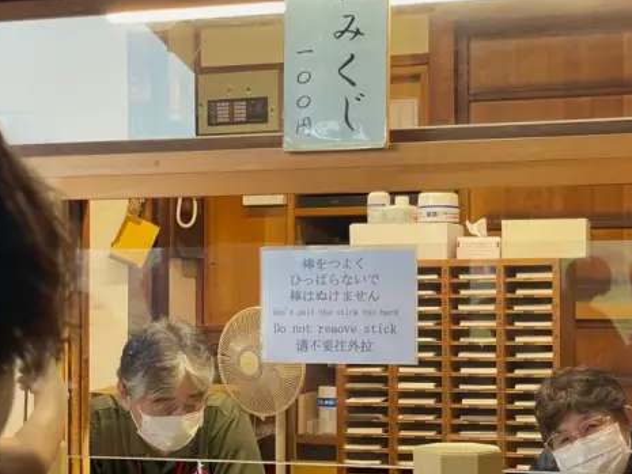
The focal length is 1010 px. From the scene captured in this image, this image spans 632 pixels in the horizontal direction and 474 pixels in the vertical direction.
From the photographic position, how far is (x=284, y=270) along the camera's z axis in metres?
1.50

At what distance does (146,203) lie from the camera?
5.29ft

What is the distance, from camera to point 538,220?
1.64 m

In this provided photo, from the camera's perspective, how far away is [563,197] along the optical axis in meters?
1.46

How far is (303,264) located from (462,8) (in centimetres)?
68

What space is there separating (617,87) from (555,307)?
1636 millimetres

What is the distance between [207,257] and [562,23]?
1756 millimetres

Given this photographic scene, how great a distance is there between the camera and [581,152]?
1.39m

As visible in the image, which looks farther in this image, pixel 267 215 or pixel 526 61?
pixel 526 61

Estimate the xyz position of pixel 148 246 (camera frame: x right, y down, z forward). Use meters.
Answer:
(-0.28, 0.02, 1.70)

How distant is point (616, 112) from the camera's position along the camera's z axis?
119 inches

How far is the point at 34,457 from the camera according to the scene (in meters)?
1.14

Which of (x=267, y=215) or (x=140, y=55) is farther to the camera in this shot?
(x=140, y=55)

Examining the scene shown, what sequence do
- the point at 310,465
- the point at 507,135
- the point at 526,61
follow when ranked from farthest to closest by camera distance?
1. the point at 526,61
2. the point at 310,465
3. the point at 507,135

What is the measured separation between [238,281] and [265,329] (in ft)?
0.39

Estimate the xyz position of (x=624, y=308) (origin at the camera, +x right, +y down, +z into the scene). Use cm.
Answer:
(45, 11, 146)

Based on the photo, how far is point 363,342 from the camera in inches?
57.0

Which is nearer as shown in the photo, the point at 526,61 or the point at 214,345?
the point at 214,345

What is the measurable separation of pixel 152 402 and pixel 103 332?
15cm

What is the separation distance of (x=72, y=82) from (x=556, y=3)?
1018 millimetres

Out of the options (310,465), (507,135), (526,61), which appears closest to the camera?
(507,135)

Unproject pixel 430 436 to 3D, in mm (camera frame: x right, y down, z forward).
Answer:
(185, 323, 1613)

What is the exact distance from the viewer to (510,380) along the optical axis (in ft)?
5.37
